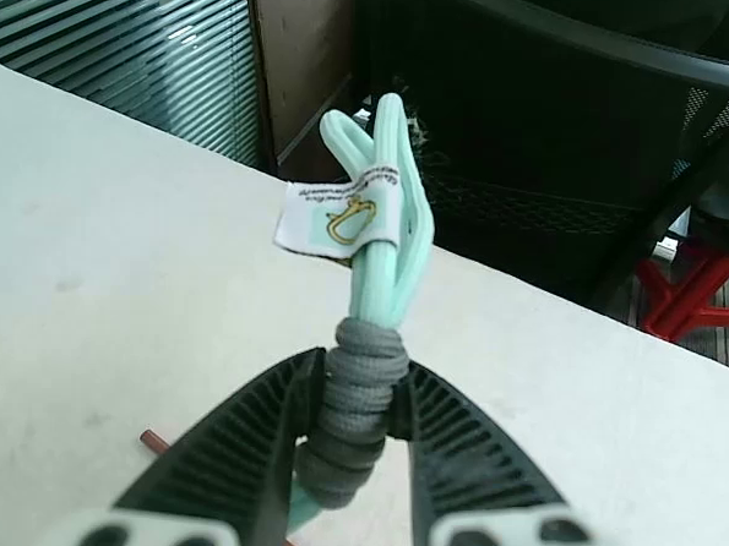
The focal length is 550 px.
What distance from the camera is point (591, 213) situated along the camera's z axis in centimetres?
67.1

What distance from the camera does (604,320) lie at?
1.657 feet

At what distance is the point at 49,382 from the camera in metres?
0.40

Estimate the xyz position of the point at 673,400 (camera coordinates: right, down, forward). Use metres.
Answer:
(0.256, 0.106, 0.453)

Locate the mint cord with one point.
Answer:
(382, 213)

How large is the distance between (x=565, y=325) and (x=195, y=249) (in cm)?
34.2

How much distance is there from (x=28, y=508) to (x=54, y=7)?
2.583 feet

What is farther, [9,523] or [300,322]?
[300,322]

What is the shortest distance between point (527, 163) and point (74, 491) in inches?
21.61

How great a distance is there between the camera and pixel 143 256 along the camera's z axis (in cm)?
49.2

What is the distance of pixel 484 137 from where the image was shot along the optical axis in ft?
2.13

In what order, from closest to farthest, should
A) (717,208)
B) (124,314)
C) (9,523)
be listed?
(9,523) < (124,314) < (717,208)

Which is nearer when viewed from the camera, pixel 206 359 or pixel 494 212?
pixel 206 359

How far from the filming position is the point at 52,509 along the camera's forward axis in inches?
13.52

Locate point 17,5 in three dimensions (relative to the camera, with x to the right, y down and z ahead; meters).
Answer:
(-0.499, -0.386, 0.803)

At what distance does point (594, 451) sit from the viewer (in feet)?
1.36

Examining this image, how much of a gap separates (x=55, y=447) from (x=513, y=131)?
1.734 ft

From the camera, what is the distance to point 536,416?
42.7 cm
